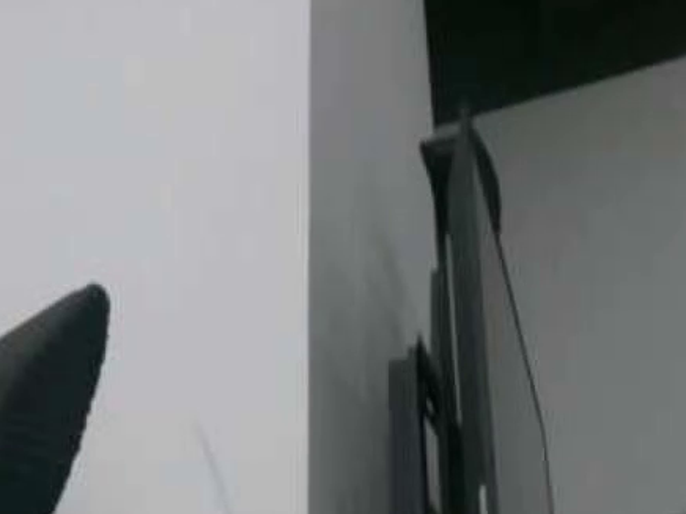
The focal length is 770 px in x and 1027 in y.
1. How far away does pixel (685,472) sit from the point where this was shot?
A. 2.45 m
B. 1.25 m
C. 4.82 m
A. 2.45 m
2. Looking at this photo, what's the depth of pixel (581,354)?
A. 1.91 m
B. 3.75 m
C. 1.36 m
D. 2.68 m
D. 2.68 m
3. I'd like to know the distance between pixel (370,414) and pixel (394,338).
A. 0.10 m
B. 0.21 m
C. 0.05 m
B. 0.21 m
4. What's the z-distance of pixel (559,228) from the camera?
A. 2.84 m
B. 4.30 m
A. 2.84 m
